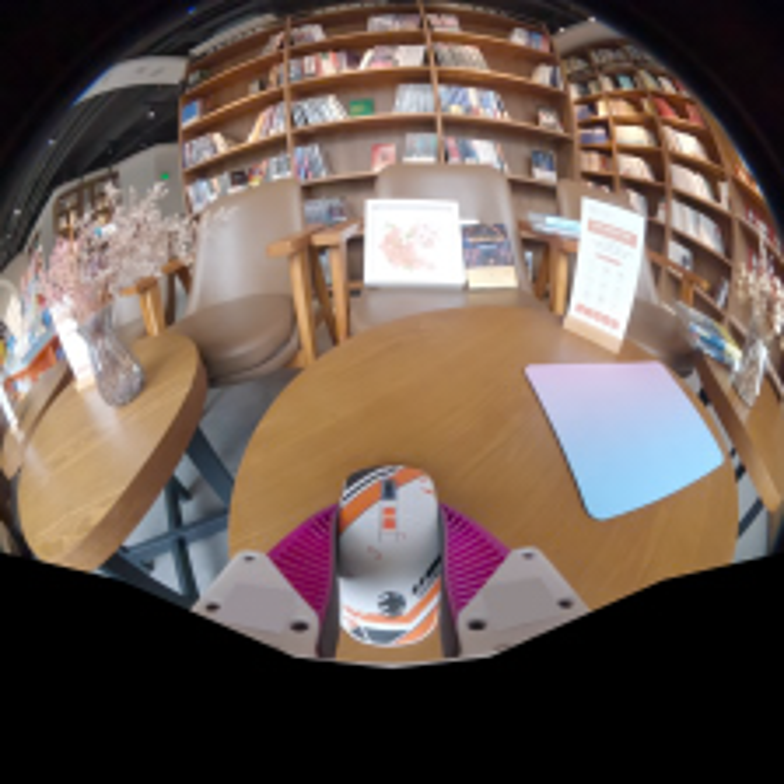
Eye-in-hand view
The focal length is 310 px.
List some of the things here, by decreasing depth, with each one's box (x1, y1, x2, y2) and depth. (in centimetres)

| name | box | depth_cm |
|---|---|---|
| dark book | [532, 150, 556, 182] | 134.6 |
| dark book | [462, 224, 518, 287] | 80.5 |
| beige leather chair | [346, 164, 542, 332] | 80.2 |
| beige leather chair | [172, 178, 318, 385] | 78.7 |
| white sign stand | [564, 200, 644, 354] | 31.8 |
| pink blue mouse pad | [525, 364, 724, 522] | 24.1 |

